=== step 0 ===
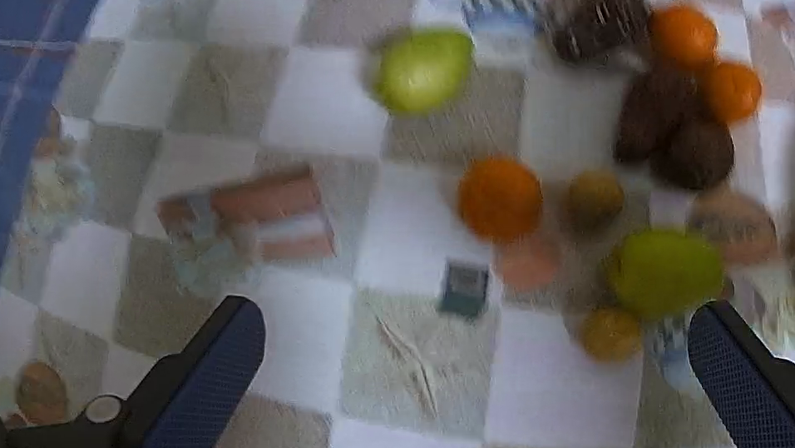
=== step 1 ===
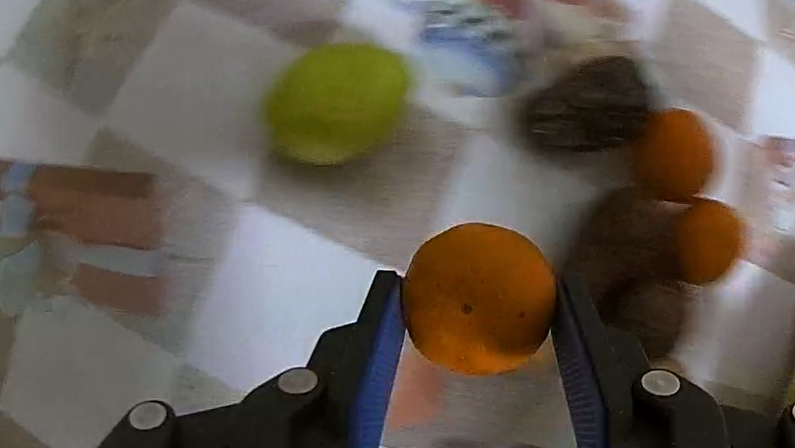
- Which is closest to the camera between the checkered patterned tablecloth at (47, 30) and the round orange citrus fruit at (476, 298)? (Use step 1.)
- The round orange citrus fruit
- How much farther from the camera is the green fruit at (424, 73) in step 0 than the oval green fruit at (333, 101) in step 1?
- 7.8 cm
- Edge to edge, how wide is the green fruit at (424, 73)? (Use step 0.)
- ~4.3 cm
